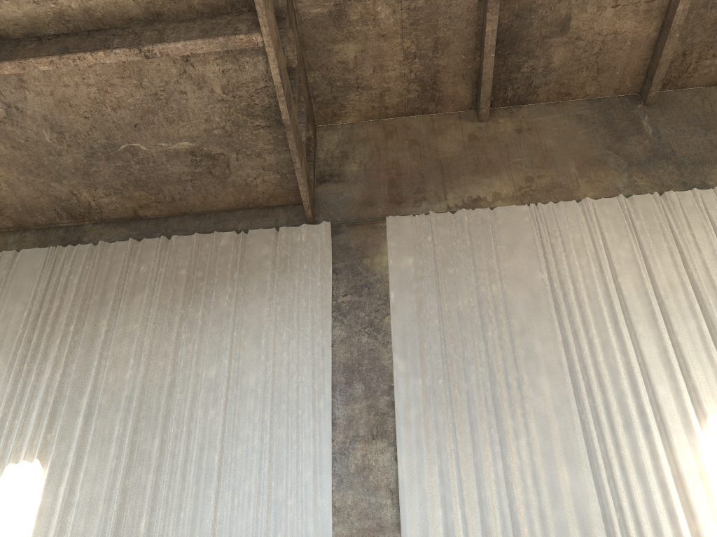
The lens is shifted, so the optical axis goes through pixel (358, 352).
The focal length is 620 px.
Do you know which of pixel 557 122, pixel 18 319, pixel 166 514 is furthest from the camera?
pixel 557 122

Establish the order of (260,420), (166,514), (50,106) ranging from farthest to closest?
(50,106) → (260,420) → (166,514)

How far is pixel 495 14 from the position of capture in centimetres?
1037

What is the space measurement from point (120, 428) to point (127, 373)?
0.97 m

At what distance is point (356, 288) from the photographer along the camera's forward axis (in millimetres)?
10282

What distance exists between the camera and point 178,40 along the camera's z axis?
8214mm

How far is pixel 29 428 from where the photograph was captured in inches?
366

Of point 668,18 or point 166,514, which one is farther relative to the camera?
point 668,18

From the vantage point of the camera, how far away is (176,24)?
8433 mm

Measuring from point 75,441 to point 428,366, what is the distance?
535 cm

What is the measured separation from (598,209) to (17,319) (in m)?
10.0

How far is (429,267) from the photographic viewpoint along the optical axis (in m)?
10.1

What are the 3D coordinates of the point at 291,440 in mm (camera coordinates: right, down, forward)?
(-951, 1272, 8755)

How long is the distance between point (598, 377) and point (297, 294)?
4797mm

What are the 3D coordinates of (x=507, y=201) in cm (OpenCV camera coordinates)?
(265, -268, 1098)

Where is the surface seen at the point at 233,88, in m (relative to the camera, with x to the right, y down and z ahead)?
(-1.91, -4.02, 9.39)

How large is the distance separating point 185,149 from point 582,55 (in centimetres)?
747

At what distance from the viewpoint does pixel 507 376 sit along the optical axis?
8.94 m

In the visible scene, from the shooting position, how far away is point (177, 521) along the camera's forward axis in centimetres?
827

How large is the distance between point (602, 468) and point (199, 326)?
6355 mm

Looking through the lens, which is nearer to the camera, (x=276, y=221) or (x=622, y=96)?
(x=276, y=221)

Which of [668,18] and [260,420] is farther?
[668,18]

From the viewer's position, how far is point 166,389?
30.7 ft
